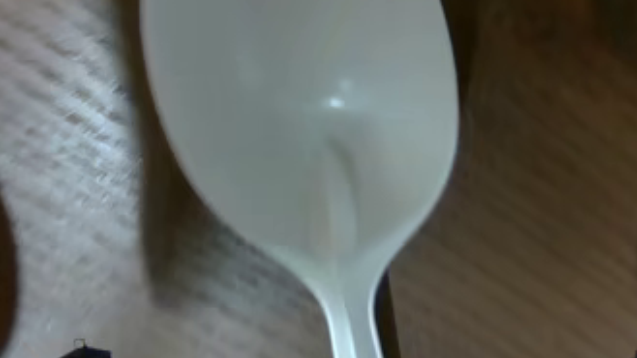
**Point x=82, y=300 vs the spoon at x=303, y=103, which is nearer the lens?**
The spoon at x=303, y=103.

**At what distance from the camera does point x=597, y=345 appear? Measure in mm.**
114 millimetres.

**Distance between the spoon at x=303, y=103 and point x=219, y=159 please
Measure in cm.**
1.4 centimetres.

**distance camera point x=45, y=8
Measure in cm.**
9.0 centimetres.

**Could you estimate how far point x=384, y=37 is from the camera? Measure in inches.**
3.1 inches.

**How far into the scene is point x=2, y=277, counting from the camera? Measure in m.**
0.114 metres.

